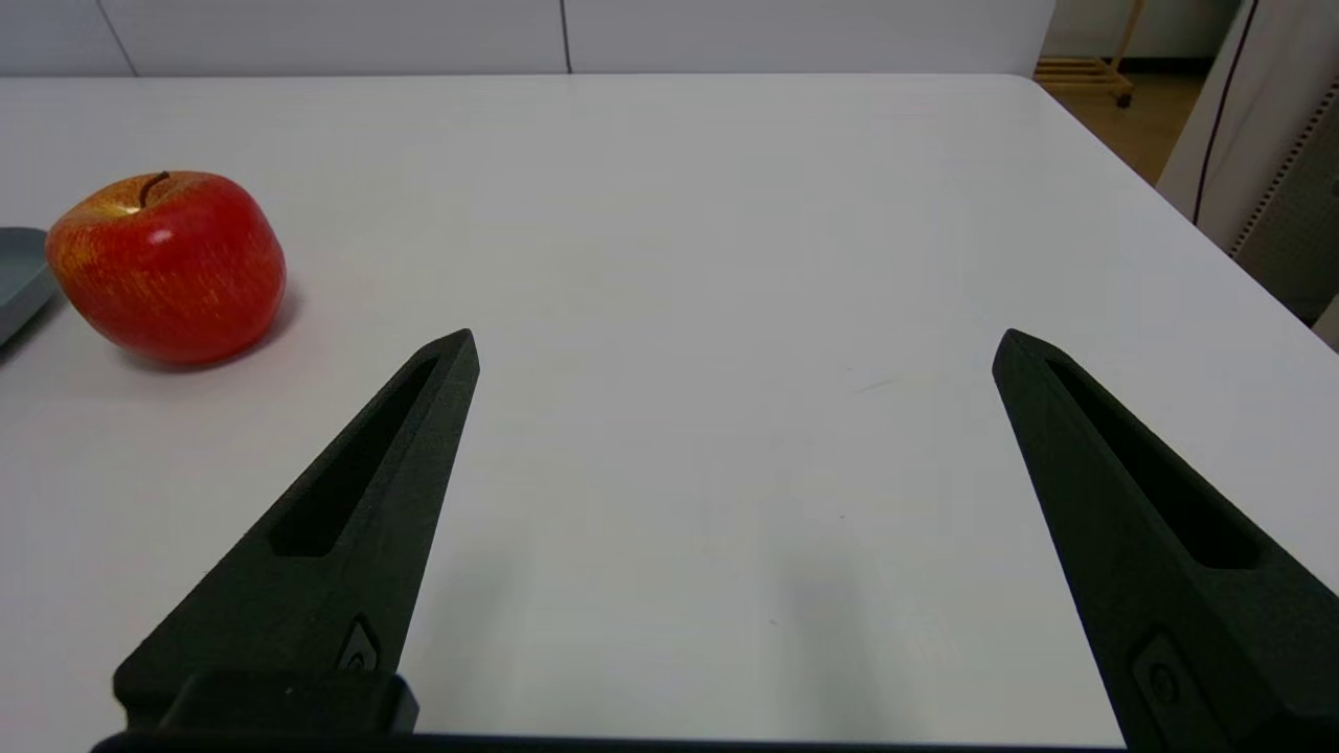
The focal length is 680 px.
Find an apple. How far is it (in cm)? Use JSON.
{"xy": [168, 268], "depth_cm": 25.2}
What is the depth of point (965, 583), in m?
0.192
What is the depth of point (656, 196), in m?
0.391
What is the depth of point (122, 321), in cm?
25.4
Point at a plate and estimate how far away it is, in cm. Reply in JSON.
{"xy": [19, 280], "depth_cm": 31.1}
